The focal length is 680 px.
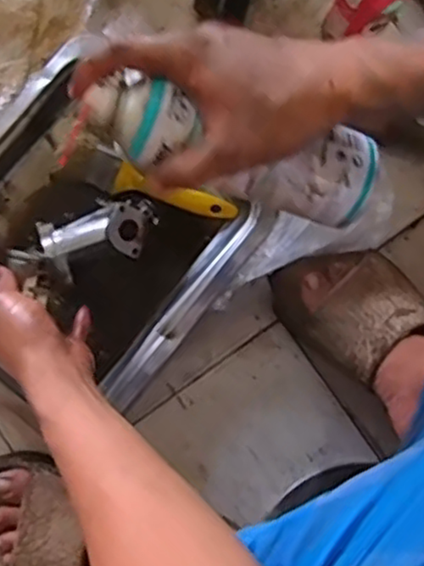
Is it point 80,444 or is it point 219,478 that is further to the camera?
point 219,478

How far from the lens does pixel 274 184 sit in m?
0.415

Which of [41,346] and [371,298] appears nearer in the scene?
[41,346]

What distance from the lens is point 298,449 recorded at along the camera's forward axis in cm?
71.6

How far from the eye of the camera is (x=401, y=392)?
0.620 metres

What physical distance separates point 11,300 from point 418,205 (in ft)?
1.444

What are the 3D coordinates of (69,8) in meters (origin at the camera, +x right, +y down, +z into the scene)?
(-0.156, -0.301, 0.714)

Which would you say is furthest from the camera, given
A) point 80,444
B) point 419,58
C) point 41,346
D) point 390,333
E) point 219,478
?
point 219,478

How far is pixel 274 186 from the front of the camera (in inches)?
16.35

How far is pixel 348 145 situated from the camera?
16.62 inches

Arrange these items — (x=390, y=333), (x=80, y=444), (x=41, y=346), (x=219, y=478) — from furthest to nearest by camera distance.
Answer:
(x=219, y=478), (x=390, y=333), (x=41, y=346), (x=80, y=444)

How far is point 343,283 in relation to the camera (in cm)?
67.0

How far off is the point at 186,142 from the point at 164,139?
0.52 inches

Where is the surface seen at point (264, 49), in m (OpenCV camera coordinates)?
(0.029, -0.130, 0.371)

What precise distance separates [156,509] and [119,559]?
0.108ft

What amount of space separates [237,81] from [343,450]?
46.8 centimetres

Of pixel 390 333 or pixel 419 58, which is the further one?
pixel 390 333

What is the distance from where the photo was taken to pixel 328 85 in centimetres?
35.1

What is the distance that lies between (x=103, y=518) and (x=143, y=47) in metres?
0.263

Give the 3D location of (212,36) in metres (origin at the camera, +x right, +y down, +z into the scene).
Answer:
(0.000, -0.138, 0.371)

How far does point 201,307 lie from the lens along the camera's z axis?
26.14 inches

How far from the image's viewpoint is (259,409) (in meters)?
0.712

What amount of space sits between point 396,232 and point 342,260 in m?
0.083
